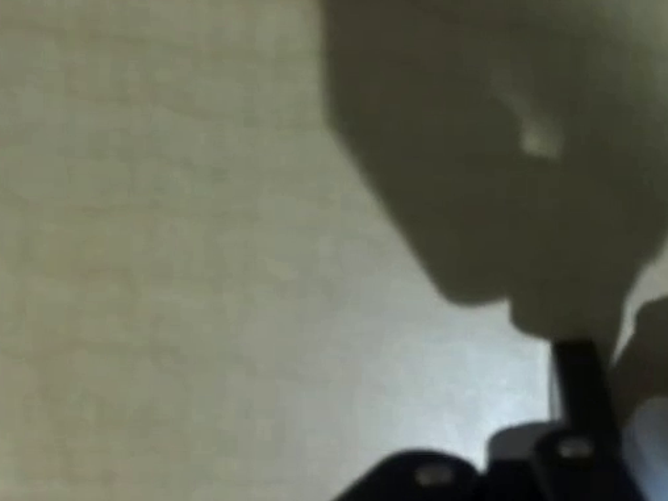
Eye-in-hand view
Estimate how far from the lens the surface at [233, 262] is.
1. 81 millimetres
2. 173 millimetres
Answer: 2.
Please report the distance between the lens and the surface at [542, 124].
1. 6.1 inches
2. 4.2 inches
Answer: 1.
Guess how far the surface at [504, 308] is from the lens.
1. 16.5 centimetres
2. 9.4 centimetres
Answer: 1.
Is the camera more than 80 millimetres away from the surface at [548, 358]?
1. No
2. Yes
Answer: 2.
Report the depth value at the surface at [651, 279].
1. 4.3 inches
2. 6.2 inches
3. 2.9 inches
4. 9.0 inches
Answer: 2.
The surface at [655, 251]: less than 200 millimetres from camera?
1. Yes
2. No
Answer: 1.
